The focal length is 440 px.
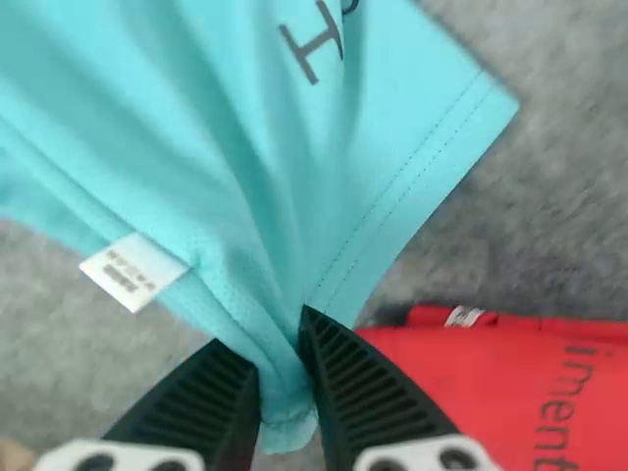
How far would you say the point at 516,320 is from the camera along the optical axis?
0.596 feet

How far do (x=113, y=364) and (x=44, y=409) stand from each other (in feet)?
0.15

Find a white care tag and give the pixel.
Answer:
(131,272)

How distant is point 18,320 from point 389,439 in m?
0.18

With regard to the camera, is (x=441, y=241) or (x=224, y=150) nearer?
(x=224, y=150)

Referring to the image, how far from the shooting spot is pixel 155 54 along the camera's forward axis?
0.13 meters

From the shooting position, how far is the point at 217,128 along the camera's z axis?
5.40 inches

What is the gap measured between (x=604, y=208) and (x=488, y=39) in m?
0.09

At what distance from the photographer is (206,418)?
3.38 inches

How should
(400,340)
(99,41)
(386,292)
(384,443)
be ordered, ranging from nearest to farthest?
(384,443) < (99,41) < (400,340) < (386,292)

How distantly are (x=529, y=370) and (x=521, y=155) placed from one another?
0.09 meters

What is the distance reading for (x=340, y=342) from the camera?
0.11 meters

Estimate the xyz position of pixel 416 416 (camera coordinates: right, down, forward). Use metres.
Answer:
(0.018, 0.035, 0.086)

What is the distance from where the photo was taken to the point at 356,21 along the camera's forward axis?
14.6 cm

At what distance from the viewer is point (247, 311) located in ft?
0.37

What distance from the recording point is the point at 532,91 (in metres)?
0.17

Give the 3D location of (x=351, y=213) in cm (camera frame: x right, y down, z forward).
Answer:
(1.0, -0.8, 15.8)
